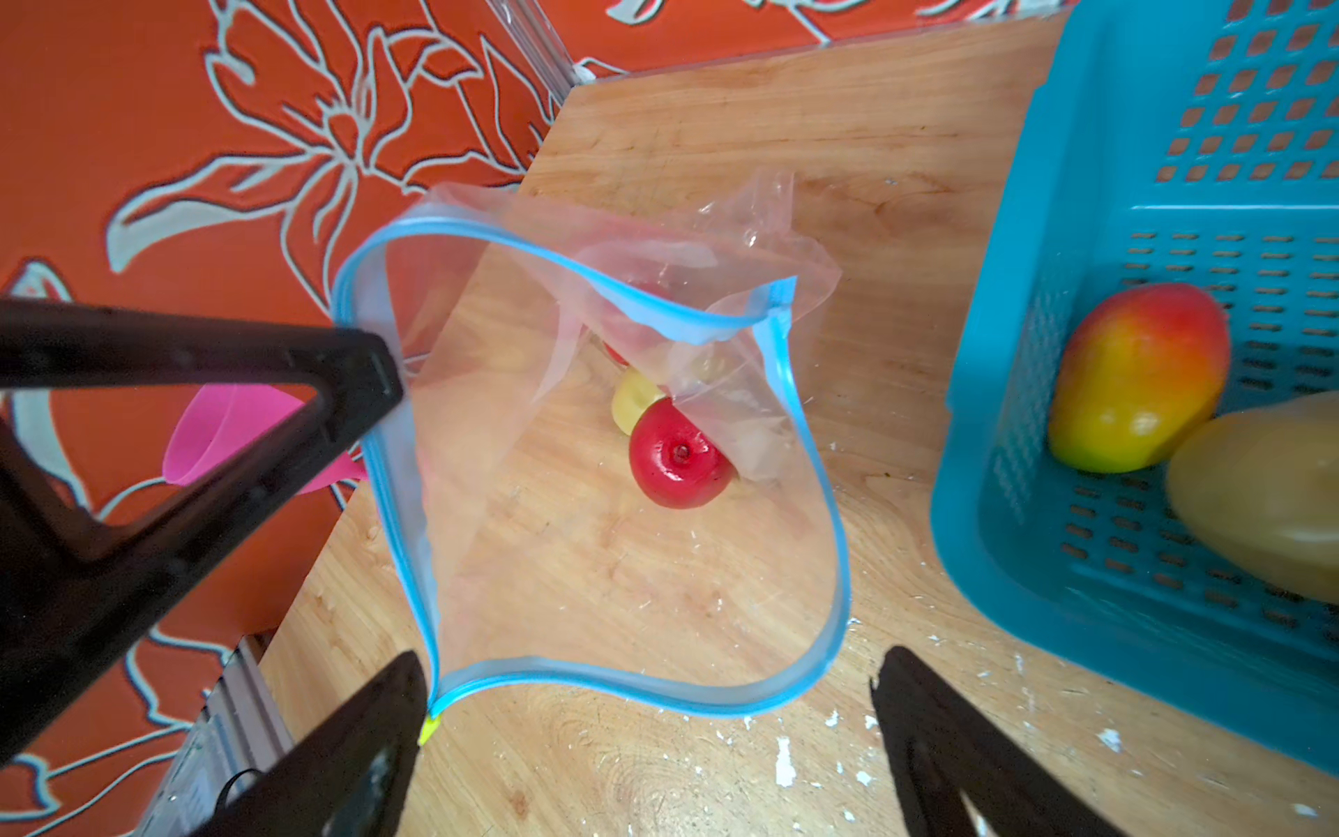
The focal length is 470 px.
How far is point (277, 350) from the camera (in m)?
0.089
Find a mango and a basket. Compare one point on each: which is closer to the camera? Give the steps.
Mango: pixel (1146, 361), depth ≈ 19.3 cm
Basket: pixel (1174, 178), depth ≈ 23.5 cm
Comparison: 19.3 < 23.5
Closer to the camera: mango
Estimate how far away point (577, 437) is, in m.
0.388
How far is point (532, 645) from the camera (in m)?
0.336
